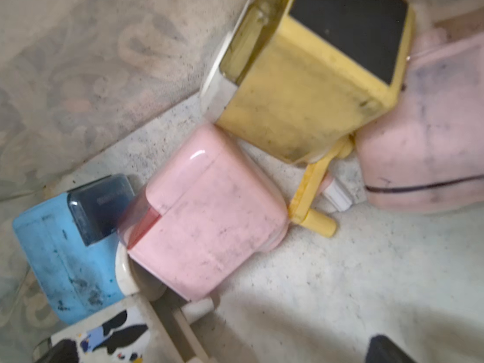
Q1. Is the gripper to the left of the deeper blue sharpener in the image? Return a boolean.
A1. false

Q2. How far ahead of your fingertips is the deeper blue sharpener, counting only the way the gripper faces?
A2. 79 millimeters

